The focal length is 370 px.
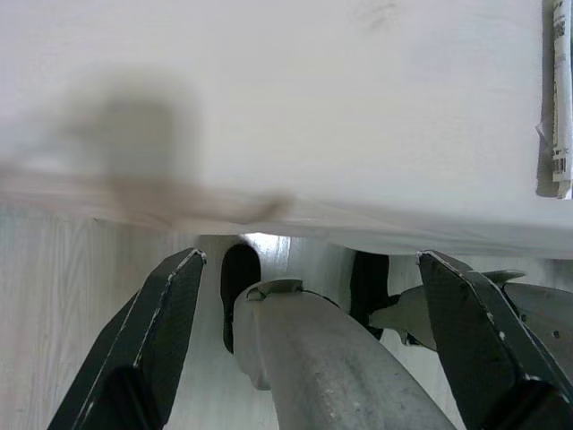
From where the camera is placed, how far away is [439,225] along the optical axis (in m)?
0.256

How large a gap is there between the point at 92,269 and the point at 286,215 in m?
0.497

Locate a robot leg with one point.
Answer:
(331, 357)

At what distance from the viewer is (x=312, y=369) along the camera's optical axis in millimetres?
183

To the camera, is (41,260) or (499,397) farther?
(41,260)

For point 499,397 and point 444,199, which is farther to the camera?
point 444,199

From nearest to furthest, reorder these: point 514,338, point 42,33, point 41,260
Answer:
point 514,338, point 42,33, point 41,260

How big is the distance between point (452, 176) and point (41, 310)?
0.646m

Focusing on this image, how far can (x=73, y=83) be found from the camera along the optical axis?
0.196 metres

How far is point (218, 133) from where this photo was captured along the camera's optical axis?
215 mm

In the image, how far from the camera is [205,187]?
0.717 ft

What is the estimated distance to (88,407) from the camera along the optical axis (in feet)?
0.198

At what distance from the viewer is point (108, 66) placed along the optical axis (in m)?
0.198

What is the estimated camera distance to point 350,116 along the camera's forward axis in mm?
224

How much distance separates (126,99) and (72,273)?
0.500 metres

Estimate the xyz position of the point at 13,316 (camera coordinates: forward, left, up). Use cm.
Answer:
(58.8, 44.3, -16.7)

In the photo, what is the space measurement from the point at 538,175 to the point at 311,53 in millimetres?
174

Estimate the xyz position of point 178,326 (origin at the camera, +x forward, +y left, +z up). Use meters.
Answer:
(0.087, 0.026, -0.027)
